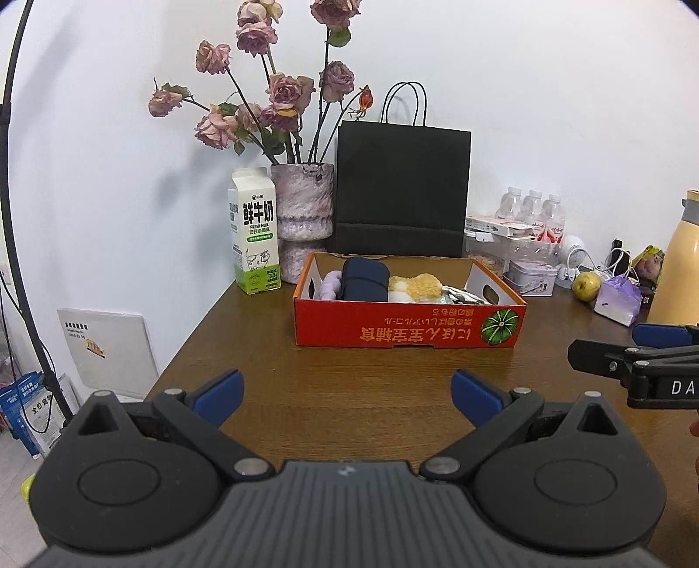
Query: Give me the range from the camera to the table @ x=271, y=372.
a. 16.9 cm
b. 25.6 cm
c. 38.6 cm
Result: c
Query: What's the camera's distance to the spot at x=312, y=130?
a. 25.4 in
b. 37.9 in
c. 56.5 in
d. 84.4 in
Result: a
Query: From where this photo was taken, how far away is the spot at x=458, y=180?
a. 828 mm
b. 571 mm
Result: b
